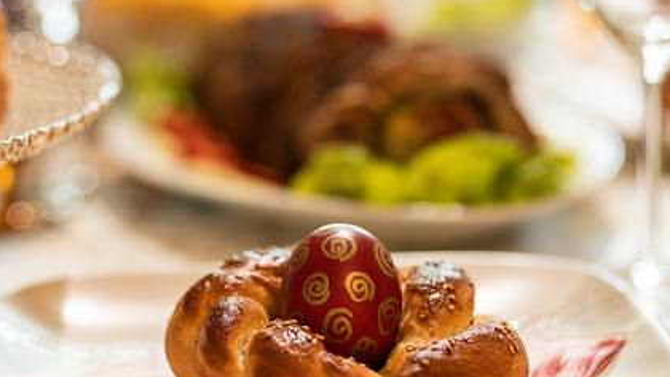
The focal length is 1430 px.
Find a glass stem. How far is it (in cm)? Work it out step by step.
Position in the image: (651, 154)
Edge pixels: (650, 261), (653, 47)
Apparent span = sqrt((653 - 650)^2 + (261 - 47)^2) = 214 px
Actual span ≈ 10.5 cm
Depth = focal length * actual span / apparent span = 1430 * 10.5 / 214 = 70.2 cm
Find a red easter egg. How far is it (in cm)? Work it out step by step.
Position in the image: (345, 291)
Edge pixels: (313, 232), (382, 361)
Apparent span = sqrt((382 - 313)^2 + (361 - 232)^2) = 146 px
Actual span ≈ 5.4 cm
Depth = focal length * actual span / apparent span = 1430 * 5.4 / 146 = 52.9 cm
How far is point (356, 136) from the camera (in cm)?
87.4
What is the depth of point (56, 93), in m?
0.675
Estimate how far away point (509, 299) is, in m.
0.614
